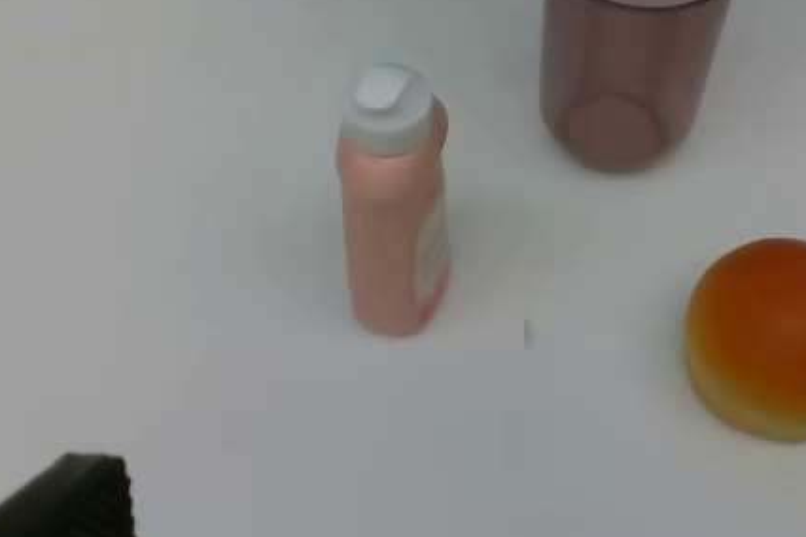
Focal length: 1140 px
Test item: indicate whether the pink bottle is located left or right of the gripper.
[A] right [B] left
[B] left
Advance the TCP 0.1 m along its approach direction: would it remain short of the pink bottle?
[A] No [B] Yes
[B] Yes
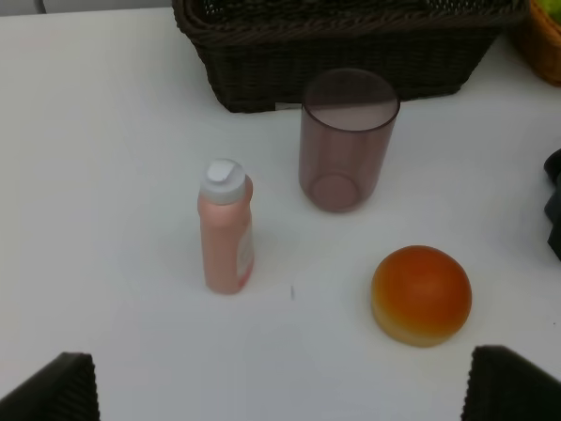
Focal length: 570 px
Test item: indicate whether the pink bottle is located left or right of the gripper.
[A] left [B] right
[A] left
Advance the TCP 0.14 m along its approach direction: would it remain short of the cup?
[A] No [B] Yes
[B] Yes
